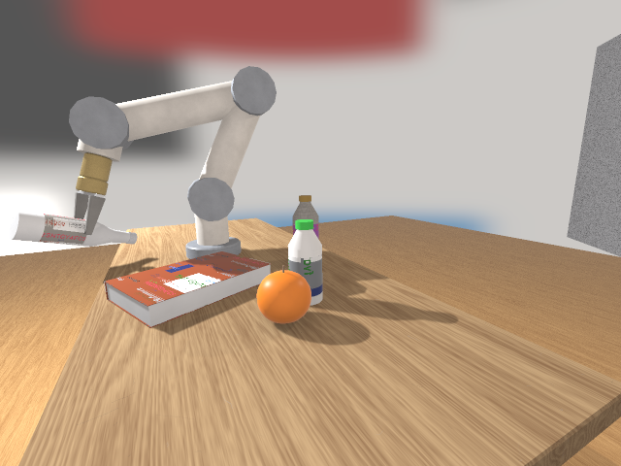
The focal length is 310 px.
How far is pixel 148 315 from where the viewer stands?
1.447 ft

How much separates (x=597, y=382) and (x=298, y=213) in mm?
548

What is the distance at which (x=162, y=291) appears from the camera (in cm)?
48.5

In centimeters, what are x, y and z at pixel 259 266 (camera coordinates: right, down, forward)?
(-10.1, 6.6, 60.4)

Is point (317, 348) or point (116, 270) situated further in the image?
point (116, 270)

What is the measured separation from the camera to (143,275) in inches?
22.19

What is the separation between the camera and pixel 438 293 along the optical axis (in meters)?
2.52

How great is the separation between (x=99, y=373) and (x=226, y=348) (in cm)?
13.9

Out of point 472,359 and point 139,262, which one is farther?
point 139,262

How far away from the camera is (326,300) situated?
1.723 feet

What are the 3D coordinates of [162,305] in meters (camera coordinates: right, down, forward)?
(-0.220, 0.107, 0.453)

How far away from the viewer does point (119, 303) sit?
51.0 cm

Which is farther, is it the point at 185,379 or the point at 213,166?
the point at 213,166

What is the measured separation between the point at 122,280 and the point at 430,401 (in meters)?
0.52

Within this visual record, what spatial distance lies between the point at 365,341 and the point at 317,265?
147 mm

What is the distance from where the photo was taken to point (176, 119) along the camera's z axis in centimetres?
71.8

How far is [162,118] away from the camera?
0.71m

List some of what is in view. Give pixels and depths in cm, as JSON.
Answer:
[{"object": "bottle", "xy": [62, 230], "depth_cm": 64.6}, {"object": "book", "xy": [184, 286], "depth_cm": 50.3}]
